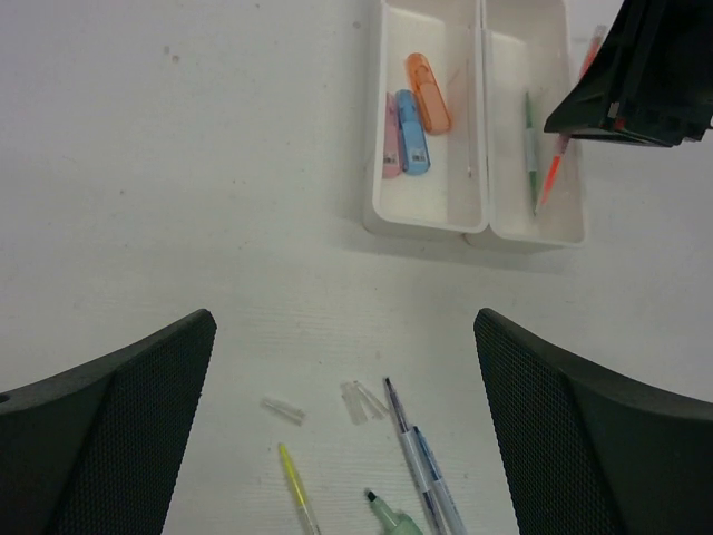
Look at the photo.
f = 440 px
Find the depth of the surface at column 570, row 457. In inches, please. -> Approx. 3 in
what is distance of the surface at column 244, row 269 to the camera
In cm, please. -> Approx. 35 cm
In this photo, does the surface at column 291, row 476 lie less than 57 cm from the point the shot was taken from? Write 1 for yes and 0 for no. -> 1
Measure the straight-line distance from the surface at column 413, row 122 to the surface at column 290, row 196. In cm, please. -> Approx. 14 cm
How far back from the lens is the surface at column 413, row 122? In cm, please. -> Approx. 41 cm
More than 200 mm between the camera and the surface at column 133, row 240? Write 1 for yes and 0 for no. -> 1
